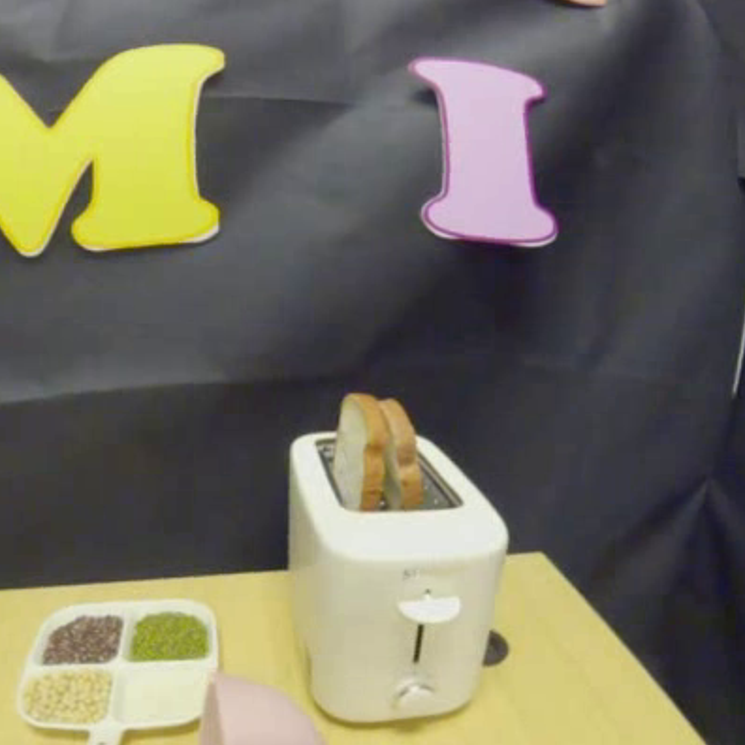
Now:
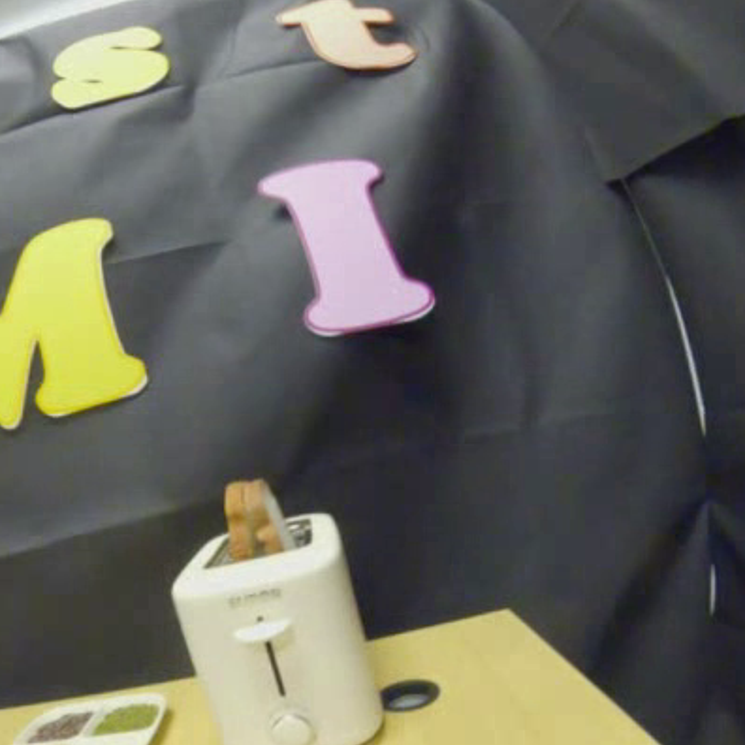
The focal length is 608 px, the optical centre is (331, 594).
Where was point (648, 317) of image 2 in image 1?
[726, 306]
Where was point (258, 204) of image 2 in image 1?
[400, 79]
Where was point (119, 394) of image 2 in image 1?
[180, 238]
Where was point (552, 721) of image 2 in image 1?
[616, 699]
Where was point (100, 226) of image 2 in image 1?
[209, 55]
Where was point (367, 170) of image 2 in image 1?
[532, 88]
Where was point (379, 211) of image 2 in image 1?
[530, 131]
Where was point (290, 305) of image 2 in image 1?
[407, 194]
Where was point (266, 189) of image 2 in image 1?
[417, 69]
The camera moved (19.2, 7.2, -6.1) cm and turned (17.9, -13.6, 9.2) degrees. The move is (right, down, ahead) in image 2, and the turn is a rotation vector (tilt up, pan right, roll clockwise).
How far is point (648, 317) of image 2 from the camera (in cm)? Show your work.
In image 1: (726, 306)
Lens distortion: too large to triangulate
Estimated depth ≈ 65.3 cm
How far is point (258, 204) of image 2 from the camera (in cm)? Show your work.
In image 1: (400, 79)
Lens distortion: too large to triangulate
Estimated depth ≈ 61.8 cm
